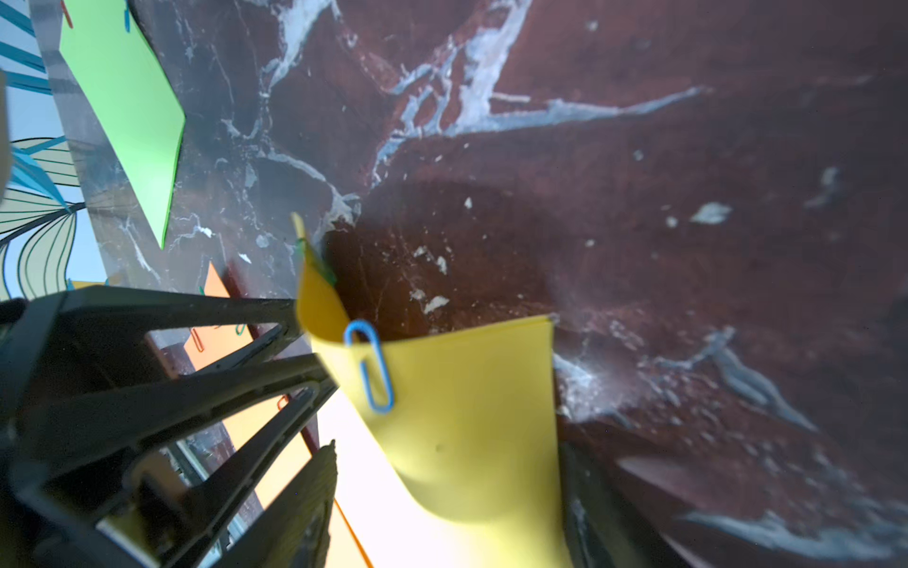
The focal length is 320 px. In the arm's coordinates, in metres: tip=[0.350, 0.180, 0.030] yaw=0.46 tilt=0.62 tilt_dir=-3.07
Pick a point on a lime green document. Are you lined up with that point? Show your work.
Lime green document: at (109, 56)
Where the gripper would land, going straight down: (482, 420)
Offset right in the picture ≈ -0.324 m
Offset up in the picture ≈ 0.166 m
Picture right, in the arm's axes = (cos(yaw), sin(yaw)) = (cos(0.46), sin(0.46)) = (0.896, 0.444)
Picture up, in the arm's axes = (-sin(yaw), cos(yaw)) = (-0.444, 0.896)
Move = offset right × picture right + offset up × picture up = -0.324 × (0.896, 0.444) + 0.166 × (-0.444, 0.896) = (-0.364, 0.005) m
New position = tip + move = (0.350, 0.180) + (-0.364, 0.005) = (-0.014, 0.185) m
Distance to move = √((-0.364)² + 0.005²) = 0.364 m
Lined up (within 0.02 m)? 0.364 ≥ 0.02, so no
